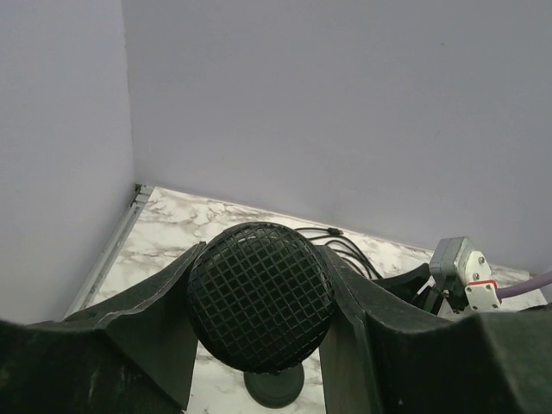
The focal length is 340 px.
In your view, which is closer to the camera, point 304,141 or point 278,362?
point 278,362

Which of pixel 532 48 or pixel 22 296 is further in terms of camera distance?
pixel 532 48

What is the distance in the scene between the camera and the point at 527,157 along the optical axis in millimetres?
744

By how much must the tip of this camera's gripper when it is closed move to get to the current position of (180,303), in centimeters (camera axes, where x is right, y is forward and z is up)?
(-2.3, -4.7, -0.9)

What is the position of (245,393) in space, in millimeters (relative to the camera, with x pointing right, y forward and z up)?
(-56, 573, -312)

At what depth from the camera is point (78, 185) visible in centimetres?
58.4

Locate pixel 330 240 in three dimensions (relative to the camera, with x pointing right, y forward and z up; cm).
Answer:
(13.6, 88.0, -7.6)

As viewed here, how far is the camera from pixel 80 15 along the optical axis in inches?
19.09

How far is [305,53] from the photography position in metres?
0.636

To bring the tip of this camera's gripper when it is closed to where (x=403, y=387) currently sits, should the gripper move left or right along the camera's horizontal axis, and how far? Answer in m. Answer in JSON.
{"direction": "right", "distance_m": 0.026}

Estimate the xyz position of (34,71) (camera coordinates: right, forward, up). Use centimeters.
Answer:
(-30.4, 41.7, 17.5)

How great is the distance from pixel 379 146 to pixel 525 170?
34.6 cm

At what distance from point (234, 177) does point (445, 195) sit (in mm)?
527

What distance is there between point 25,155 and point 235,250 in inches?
18.23

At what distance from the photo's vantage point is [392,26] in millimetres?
595

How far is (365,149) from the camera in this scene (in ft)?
2.506

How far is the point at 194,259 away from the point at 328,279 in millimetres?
49

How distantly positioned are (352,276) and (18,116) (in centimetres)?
47.5

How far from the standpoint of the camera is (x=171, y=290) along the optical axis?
0.095 metres

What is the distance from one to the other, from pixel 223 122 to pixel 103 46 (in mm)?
265

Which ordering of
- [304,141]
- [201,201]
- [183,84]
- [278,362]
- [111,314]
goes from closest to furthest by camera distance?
[111,314] → [278,362] → [183,84] → [304,141] → [201,201]

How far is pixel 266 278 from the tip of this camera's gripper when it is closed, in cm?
4.7

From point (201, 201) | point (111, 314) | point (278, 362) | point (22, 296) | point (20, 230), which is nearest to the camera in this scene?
point (111, 314)

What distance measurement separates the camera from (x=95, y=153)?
622mm

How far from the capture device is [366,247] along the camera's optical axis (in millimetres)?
900

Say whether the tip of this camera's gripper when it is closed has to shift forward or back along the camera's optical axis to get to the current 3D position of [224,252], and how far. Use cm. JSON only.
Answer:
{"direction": "back", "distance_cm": 4.4}
